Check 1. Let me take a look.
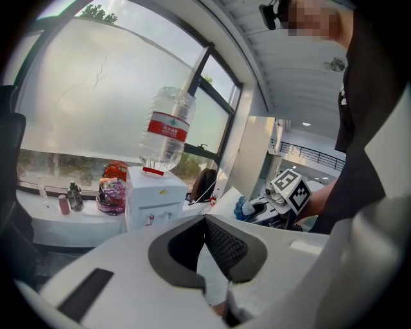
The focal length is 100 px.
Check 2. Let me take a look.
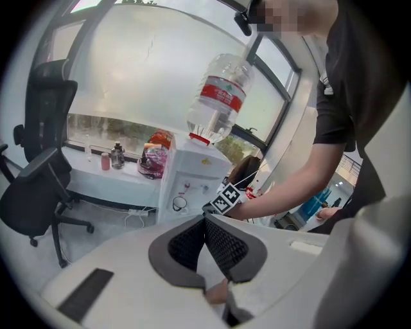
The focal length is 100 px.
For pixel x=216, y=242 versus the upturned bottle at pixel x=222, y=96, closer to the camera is pixel x=216, y=242.
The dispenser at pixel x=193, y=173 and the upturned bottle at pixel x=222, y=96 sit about 0.363 m from each other.
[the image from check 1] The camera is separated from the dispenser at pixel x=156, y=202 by 0.436 m.
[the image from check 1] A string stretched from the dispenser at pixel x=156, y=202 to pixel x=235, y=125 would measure 1.614 m.
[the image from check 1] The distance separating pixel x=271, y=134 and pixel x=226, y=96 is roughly 1.018 m.
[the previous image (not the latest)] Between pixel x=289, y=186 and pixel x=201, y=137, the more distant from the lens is pixel x=201, y=137.
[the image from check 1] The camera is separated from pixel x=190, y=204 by 1.183 m.
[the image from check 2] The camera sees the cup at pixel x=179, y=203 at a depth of 0.563 m.
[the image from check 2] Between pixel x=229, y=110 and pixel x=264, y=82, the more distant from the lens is pixel x=264, y=82.
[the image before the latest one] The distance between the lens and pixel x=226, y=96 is 1.510 m.
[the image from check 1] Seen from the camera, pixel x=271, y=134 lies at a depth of 1.166 m.
